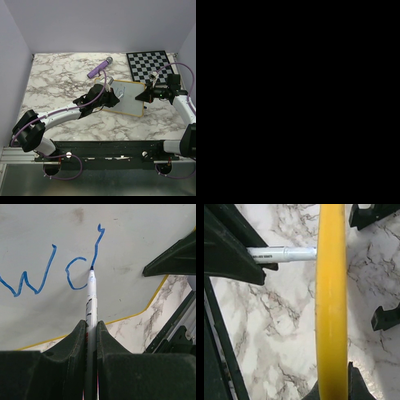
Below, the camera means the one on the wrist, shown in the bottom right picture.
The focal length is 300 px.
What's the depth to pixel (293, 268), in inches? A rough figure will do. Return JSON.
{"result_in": 17}
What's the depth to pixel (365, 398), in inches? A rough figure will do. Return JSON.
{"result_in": 4}
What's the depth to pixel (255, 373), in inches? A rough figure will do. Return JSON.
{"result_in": 16}
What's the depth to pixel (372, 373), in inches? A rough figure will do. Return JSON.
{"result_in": 12}
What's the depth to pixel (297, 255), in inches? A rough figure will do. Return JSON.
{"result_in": 7}
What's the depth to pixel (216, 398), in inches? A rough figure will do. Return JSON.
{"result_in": 17}
